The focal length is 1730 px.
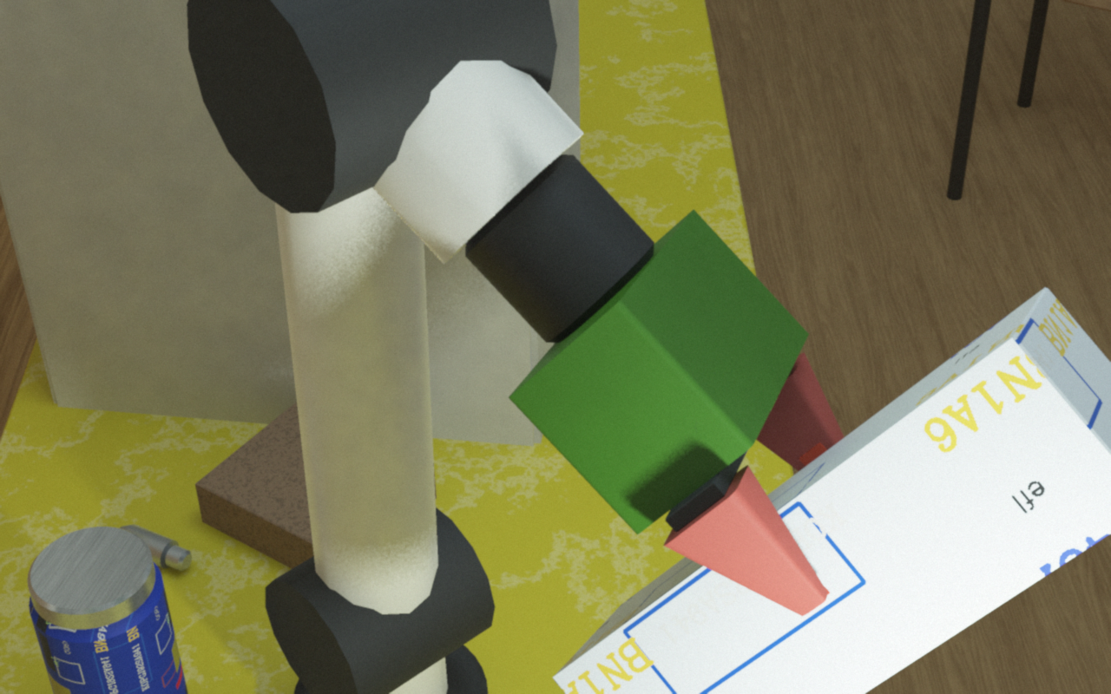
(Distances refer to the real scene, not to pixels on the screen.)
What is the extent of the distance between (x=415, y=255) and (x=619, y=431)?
0.793ft

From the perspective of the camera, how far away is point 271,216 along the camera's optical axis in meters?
1.110

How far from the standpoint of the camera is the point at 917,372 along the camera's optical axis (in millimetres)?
2749

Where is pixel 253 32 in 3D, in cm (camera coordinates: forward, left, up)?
(54.6, 9.5, 10.0)

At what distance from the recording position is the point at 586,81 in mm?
1601

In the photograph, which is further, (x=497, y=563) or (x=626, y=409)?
(x=497, y=563)

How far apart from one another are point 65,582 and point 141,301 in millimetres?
310

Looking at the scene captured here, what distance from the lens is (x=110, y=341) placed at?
119.6 cm

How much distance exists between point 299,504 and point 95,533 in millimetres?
194

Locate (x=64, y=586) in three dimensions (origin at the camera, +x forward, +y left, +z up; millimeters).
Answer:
(899, 255, -125)

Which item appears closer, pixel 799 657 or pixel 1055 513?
pixel 1055 513

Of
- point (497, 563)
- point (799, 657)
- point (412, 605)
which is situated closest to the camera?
point (799, 657)

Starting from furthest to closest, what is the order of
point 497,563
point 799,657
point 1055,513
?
1. point 497,563
2. point 799,657
3. point 1055,513

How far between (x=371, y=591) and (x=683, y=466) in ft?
1.215

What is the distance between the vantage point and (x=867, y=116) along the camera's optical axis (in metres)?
3.374

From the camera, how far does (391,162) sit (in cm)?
56.2

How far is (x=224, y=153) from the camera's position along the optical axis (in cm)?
108.5

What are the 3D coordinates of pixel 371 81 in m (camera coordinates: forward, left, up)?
(0.539, 0.058, 0.083)

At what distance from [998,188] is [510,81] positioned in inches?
107.57

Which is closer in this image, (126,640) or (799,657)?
(799,657)

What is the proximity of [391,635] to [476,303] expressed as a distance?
0.296 metres

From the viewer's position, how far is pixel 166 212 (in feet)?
3.675

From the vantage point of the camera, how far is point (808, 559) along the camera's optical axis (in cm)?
57.0
